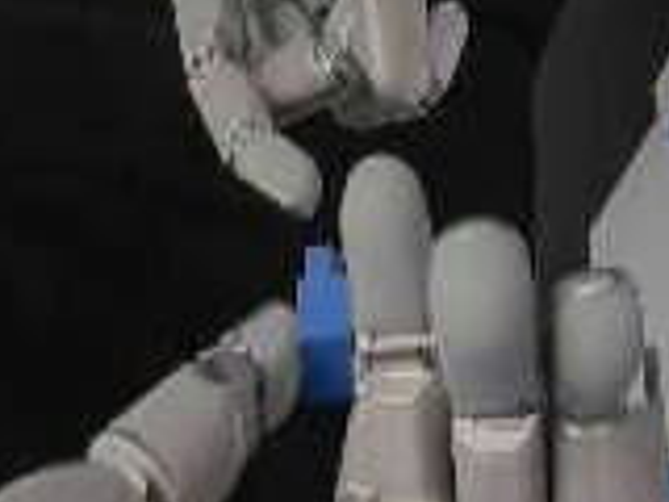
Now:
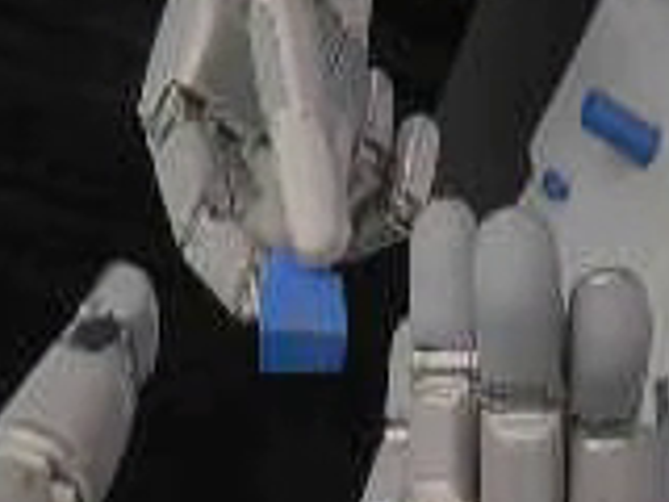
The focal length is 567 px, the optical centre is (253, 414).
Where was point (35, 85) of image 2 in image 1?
[127, 27]
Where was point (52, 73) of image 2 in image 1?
[144, 14]
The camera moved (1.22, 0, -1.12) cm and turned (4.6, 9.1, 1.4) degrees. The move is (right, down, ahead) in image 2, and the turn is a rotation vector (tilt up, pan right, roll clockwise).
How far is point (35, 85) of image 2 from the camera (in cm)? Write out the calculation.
Match in image 1: (127, 27)
Lens distortion: too large to triangulate
Depth: about 109.9 cm
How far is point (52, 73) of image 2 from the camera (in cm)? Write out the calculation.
Match in image 1: (144, 14)
Lens distortion: too large to triangulate
Depth: about 112.7 cm
